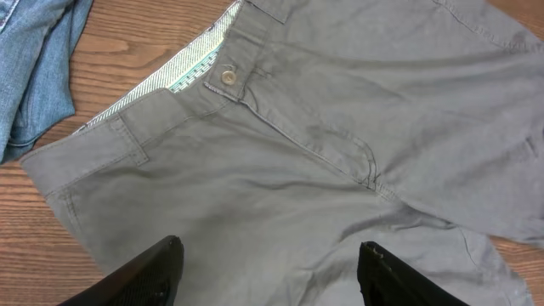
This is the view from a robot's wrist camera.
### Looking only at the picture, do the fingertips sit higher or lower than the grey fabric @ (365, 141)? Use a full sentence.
In the picture, the fingertips appear lower than the grey fabric @ (365, 141).

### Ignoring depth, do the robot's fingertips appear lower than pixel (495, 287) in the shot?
No.

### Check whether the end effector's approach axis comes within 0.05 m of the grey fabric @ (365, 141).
No.

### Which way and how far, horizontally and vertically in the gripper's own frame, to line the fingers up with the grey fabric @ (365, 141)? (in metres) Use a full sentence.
To line the gripper up with the grey fabric @ (365, 141) in its own frame, it should move 0.107 m right and 0.054 m down.

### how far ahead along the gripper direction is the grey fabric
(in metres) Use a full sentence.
Depth-wise, along the approach, the grey fabric lies in front of the fingers by 0.219 m.

